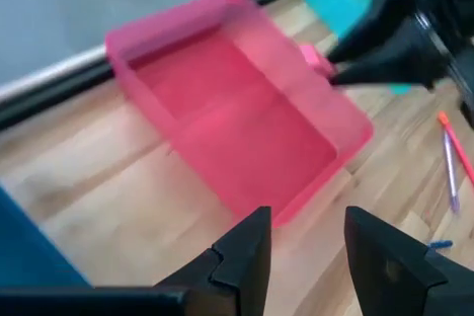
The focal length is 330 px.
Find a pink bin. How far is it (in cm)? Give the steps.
Position in the image: (255, 121)
Edge pixels: (152, 16), (319, 187)
Size in pixels = √((319 - 152)² + (187 - 16)²) = 239 px
Real size ≈ 27.0 cm
Depth = focal length × real size / size in pixels = 330 × 27.0 / 239 = 37.3 cm
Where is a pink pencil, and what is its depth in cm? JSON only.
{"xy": [445, 121], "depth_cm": 53.9}
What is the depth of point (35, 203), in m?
0.292
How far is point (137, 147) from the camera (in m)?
0.345
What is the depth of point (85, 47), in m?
1.350
